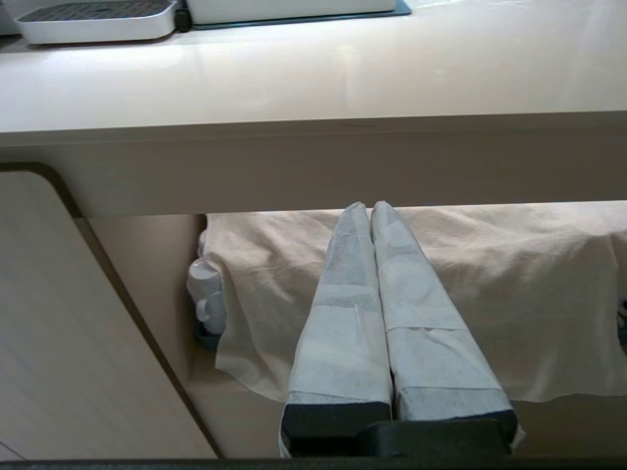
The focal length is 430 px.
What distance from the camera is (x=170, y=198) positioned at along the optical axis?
42.7cm

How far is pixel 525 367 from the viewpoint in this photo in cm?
67.5

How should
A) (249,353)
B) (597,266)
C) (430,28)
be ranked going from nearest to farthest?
(430,28)
(597,266)
(249,353)

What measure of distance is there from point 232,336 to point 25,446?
0.51 metres

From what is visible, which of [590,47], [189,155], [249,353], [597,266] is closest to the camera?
[189,155]

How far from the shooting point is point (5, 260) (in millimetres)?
477

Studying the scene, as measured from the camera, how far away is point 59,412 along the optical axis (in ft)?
2.43

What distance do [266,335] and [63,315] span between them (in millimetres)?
297

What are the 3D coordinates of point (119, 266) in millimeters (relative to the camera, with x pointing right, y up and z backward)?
(-232, -37, -520)

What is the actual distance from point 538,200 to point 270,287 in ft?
1.36

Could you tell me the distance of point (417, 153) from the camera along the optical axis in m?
0.38

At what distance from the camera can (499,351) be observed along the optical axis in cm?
68.2

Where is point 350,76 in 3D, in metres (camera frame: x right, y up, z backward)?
(0.038, 0.159, -0.426)

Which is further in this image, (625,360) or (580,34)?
(625,360)

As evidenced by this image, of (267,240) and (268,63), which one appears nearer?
(268,63)

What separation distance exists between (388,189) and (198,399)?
53.9 cm

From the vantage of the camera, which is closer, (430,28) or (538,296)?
(430,28)

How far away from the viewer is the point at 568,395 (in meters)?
0.70

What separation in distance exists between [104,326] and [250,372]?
0.841 ft

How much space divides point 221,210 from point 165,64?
18.4 cm

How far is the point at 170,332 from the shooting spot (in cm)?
66.0

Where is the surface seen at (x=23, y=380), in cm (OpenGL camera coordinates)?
(-44.1, -22.2, -66.3)

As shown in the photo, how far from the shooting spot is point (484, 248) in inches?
25.86
